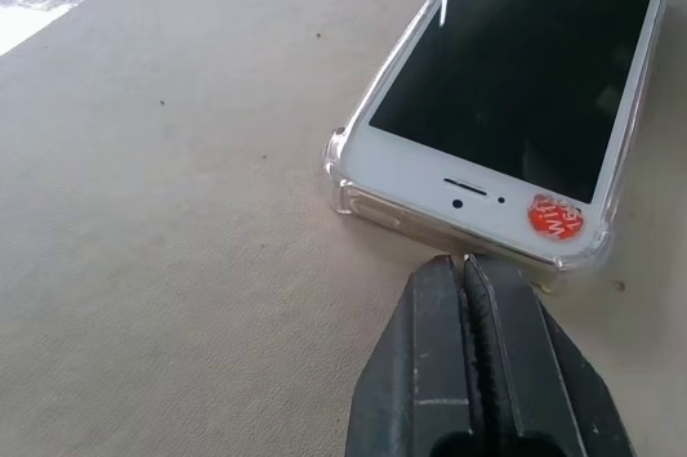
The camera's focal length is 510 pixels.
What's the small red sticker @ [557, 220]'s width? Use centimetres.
Just about 1.1cm.

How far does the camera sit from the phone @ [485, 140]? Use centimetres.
It's roughly 11.1cm from the lens.

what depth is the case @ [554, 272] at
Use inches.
3.8in from the camera.

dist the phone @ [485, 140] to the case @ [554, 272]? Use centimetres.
Best guess: 3.3cm.

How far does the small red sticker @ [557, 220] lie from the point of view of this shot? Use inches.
4.0in, roughly.

